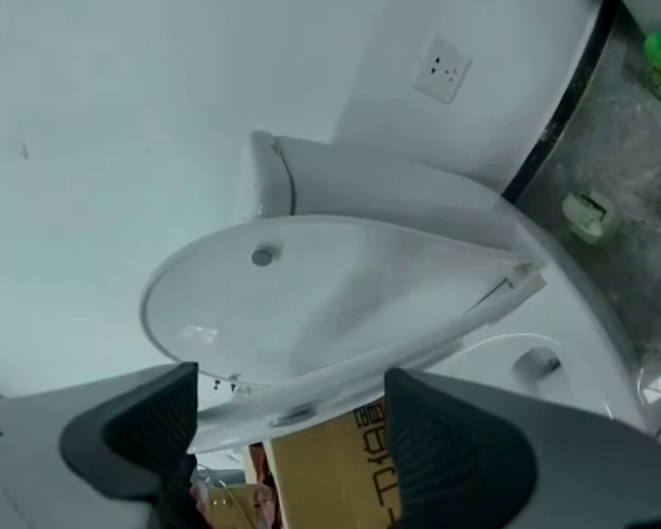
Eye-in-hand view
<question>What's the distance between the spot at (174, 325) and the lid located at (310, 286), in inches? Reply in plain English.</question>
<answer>In the real scene, the spot at (174, 325) and the lid located at (310, 286) are separated by 5.6 inches, point to point.</answer>
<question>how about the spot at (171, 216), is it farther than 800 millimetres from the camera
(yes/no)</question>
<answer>no</answer>
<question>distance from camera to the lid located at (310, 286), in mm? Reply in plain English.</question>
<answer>Looking through the camera, the lid located at (310, 286) is about 201 millimetres away.</answer>
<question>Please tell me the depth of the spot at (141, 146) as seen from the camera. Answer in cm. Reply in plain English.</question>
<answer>From where the picture was taken, the spot at (141, 146) is about 25.5 centimetres away.</answer>
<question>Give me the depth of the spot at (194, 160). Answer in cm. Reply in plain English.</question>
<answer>In camera coordinates, the spot at (194, 160) has a depth of 29.9 centimetres.</answer>
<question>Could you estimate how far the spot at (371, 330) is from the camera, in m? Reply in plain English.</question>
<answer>In this image, the depth of the spot at (371, 330) is roughly 0.293 metres.</answer>
